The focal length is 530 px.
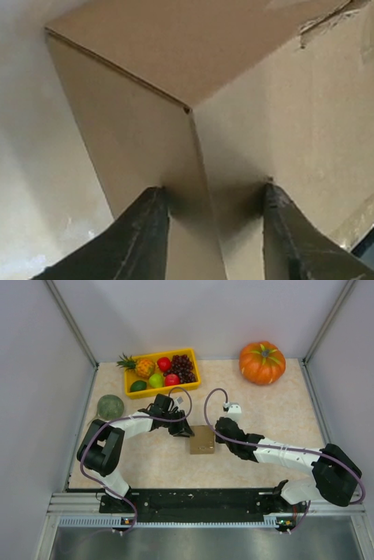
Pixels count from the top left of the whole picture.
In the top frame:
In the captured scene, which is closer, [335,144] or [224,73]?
[224,73]

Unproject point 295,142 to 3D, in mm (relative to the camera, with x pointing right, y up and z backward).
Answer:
(29, -1, -142)

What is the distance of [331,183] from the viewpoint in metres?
0.167

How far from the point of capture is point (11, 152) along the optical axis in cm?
15.6

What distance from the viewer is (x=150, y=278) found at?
9.6 centimetres

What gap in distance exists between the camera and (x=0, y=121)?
0.490 ft

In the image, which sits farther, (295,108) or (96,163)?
(96,163)

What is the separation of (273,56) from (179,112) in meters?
0.026

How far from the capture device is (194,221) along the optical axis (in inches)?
5.49

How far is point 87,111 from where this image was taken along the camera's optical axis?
0.154m

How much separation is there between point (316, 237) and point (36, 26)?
0.092 metres

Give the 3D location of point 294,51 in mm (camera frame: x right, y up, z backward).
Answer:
(25, 21, -126)

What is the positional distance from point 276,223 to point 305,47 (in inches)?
1.72

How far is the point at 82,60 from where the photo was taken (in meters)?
0.136

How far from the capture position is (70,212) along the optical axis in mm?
181

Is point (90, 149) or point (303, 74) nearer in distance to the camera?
point (303, 74)
